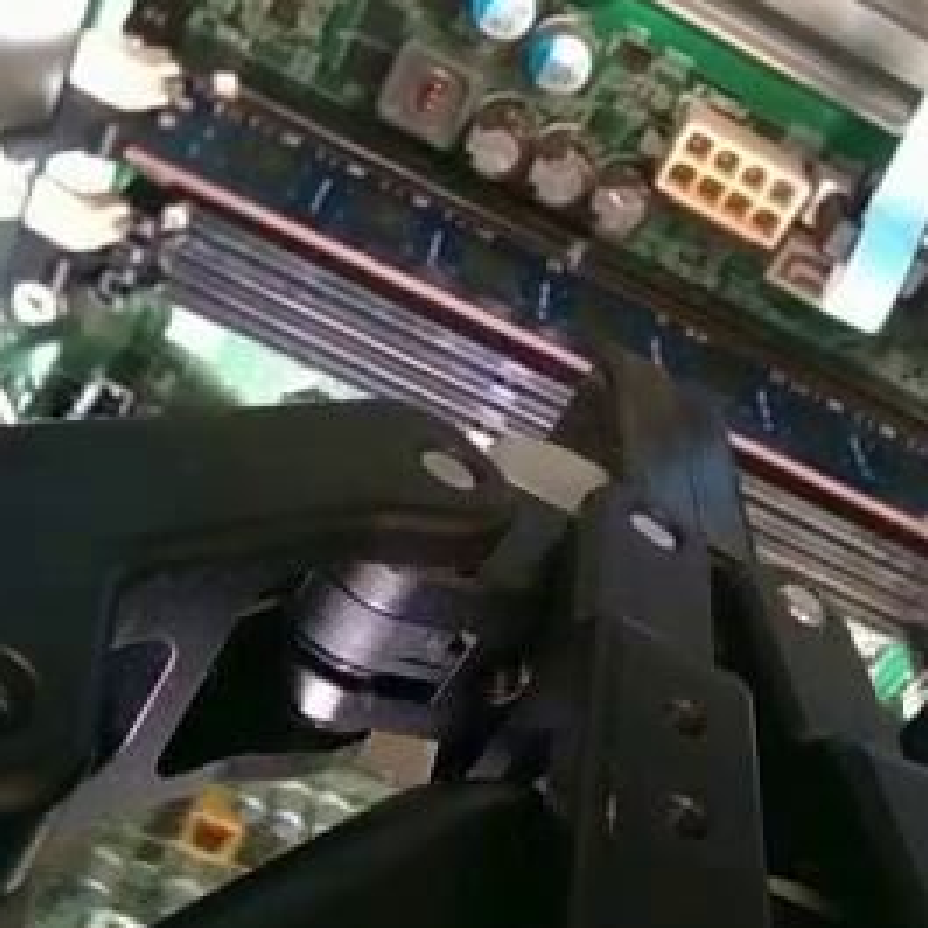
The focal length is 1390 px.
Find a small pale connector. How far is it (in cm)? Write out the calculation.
Position in the image: (730, 176)
Edges: (670, 145), (799, 209)
Span in the image = √((799 − 670)² + (209 − 145)²) = 144 px
Real span ≈ 1.9 cm
Depth = focal length × real span ÷ span in the image = 1390 × 1.9 ÷ 144 = 18.3 cm
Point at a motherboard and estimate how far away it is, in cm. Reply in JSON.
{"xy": [442, 169], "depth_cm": 18.6}
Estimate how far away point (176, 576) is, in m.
0.09
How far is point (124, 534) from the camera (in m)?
0.09
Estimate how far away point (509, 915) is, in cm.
7.9
